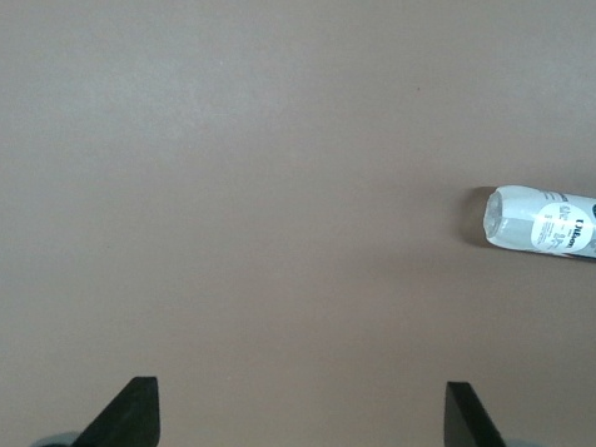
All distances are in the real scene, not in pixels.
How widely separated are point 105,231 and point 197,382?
0.773ft

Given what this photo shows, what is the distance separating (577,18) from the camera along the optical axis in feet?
1.81

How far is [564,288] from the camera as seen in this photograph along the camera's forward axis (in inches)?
24.21

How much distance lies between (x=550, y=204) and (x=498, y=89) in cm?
15.4

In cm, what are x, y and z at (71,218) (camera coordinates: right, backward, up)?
(-28.6, -63.7, 0.7)

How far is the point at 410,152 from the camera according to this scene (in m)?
0.59

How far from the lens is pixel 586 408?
644 millimetres

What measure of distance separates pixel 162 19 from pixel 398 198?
0.36 m

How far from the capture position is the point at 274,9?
57.4 cm

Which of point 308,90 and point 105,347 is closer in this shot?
point 308,90

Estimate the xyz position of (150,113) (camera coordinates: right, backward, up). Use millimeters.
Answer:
(-179, -606, 135)

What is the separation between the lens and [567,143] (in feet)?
1.90

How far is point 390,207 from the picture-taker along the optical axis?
1.998 ft

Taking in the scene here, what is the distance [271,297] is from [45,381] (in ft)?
1.09

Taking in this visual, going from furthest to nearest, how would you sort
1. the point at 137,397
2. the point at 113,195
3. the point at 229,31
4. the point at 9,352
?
1. the point at 9,352
2. the point at 113,195
3. the point at 229,31
4. the point at 137,397

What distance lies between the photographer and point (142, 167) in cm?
61.9

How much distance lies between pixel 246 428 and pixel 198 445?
0.07m

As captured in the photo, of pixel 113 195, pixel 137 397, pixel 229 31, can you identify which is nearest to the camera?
pixel 137 397

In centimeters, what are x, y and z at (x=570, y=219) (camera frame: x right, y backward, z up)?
(30.8, -52.5, 0.4)

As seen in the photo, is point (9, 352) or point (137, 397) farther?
point (9, 352)

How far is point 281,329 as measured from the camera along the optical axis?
0.65 metres

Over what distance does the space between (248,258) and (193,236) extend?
76 millimetres

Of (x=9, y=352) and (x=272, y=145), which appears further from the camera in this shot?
(x=9, y=352)
